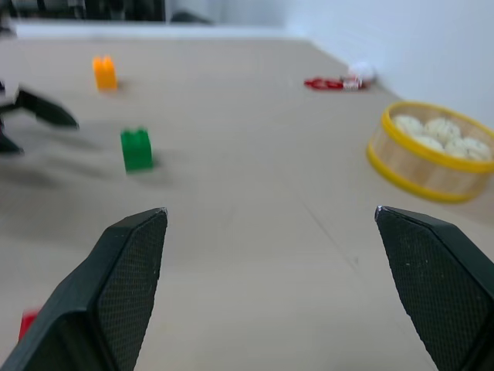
(1) If the camera were level and pointing due south, would the orange-yellow cube at (103, 67) be toward the east or west?
Solution: east
(2) Which is safer from a crop that removes the bottom part of the photo, the green cube at (136, 144) or the orange-yellow cube at (103, 67)?
Solution: the orange-yellow cube
(3) In a left-right mirrored copy of this photo, which side shows the orange-yellow cube at (103, 67), right or left?
Solution: right
